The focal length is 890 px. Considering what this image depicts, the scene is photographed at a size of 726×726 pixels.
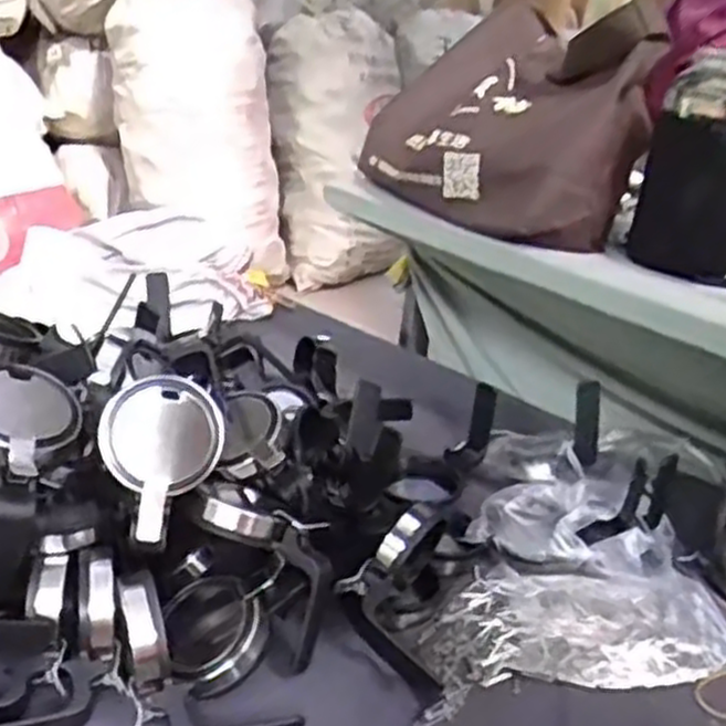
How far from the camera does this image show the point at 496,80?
0.84 m

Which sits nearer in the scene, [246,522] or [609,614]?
[246,522]

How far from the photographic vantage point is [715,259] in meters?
0.75

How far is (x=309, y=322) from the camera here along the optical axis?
1122 mm

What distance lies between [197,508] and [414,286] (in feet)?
1.85

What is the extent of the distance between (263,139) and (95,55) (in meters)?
0.51

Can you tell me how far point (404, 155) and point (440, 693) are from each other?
52.9cm

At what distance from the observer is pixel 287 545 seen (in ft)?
1.75

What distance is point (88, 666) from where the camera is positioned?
490 millimetres

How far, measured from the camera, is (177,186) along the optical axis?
2.34m

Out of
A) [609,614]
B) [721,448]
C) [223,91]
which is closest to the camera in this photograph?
[609,614]

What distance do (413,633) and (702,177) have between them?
43.8 cm

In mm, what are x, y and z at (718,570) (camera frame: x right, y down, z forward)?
(267, 156, 665)

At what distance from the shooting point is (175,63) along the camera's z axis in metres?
2.24

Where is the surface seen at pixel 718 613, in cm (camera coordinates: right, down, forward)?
(24.0, 17.0, 59.8)

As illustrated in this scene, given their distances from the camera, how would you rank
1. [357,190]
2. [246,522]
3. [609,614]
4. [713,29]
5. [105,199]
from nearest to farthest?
[246,522] → [609,614] → [357,190] → [713,29] → [105,199]

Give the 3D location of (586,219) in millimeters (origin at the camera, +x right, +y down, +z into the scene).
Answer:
(191, -123, 765)

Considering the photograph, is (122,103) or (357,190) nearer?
(357,190)

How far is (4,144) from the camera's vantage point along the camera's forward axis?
7.079 ft

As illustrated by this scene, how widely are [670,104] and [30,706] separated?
2.113 ft

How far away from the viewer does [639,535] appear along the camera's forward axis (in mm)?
643

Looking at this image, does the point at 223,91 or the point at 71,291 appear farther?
the point at 223,91

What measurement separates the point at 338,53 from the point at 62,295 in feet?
5.12
